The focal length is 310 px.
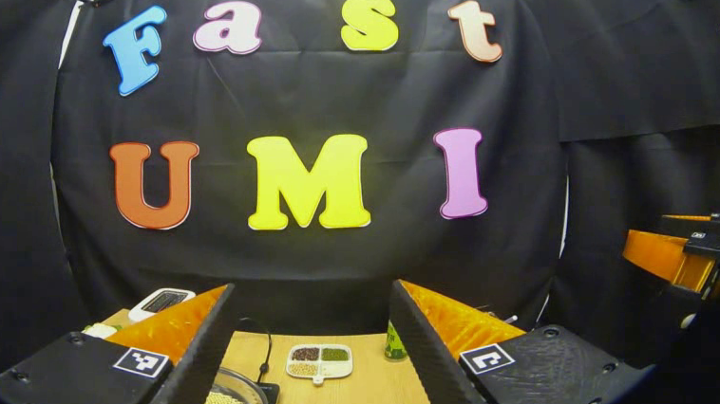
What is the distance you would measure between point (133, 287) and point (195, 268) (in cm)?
27.2

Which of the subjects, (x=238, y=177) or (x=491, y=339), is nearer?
(x=491, y=339)

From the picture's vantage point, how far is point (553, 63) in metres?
0.888

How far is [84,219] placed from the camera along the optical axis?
70.7 cm

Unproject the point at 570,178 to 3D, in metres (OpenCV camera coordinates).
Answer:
(0.758, -0.056, 0.897)

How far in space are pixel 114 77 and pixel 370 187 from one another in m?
0.971

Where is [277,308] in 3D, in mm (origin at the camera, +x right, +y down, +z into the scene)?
(-240, 385, 870)

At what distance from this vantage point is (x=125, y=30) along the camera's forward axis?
0.669m

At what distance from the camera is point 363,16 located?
0.856 m

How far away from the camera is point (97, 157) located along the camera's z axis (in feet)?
2.323

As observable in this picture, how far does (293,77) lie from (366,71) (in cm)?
23.2

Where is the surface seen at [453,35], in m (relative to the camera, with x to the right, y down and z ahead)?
(0.361, -0.653, 0.898)

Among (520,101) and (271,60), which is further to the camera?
(520,101)

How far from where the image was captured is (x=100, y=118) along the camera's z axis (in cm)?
69.8

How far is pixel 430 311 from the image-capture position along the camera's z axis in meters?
0.126

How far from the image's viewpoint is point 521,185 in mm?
925

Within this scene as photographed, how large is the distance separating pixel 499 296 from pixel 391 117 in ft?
2.539

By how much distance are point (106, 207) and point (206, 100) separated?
0.528 m

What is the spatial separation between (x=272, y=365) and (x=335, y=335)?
30.0 centimetres

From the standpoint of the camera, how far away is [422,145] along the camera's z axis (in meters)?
0.899

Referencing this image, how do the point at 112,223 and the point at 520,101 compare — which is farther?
the point at 520,101
